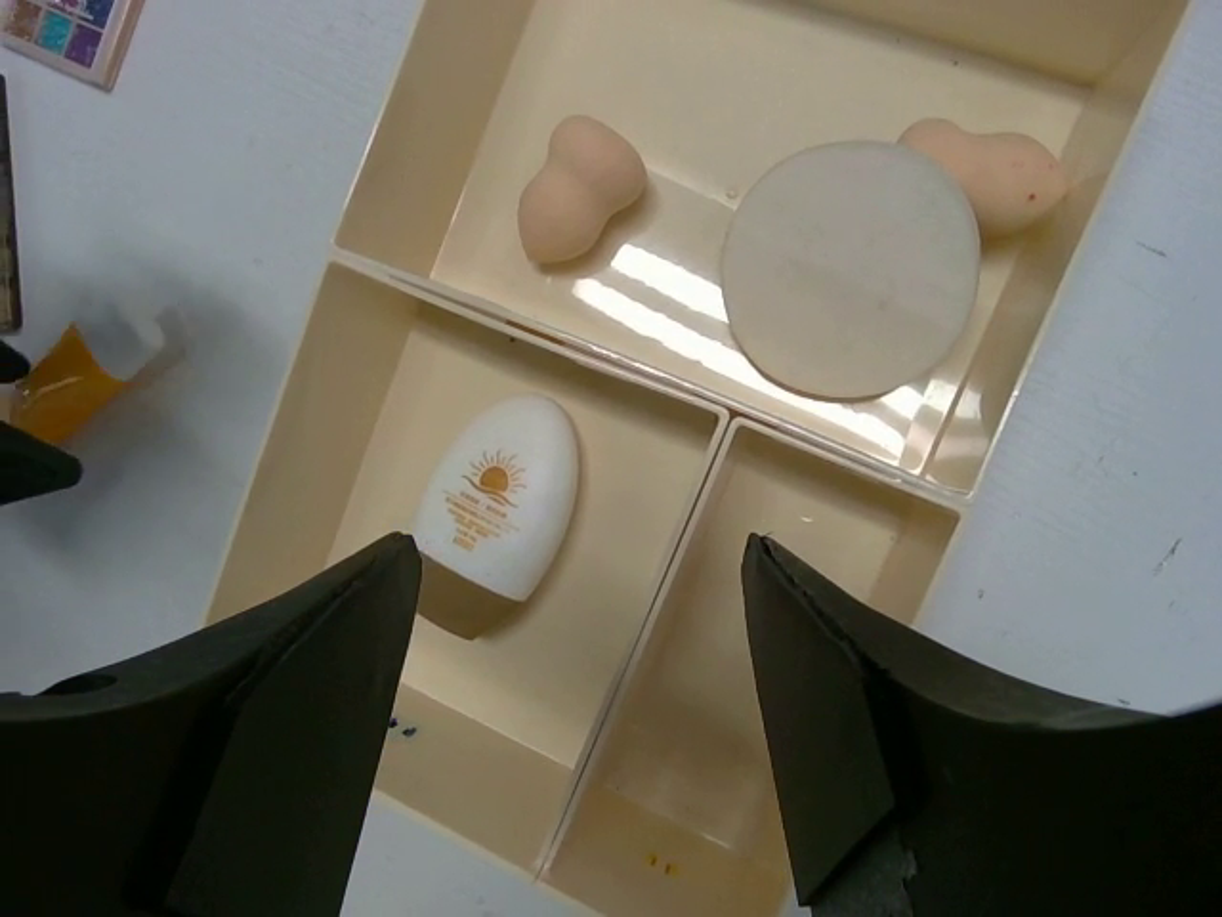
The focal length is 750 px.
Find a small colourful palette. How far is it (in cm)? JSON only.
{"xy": [79, 37], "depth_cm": 35.4}
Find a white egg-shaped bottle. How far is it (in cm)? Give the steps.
Pixel: (493, 511)
Edges: (463, 577), (550, 401)
Size in pixels = sqrt((550 - 463)^2 + (577 - 401)^2) = 196 px
Actual size ≈ 7.7 cm
Depth = focal length * actual size / size in pixels = 750 * 7.7 / 196 = 29.5 cm
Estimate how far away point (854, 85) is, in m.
0.283
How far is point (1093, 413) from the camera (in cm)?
27.1
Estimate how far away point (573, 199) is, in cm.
27.4
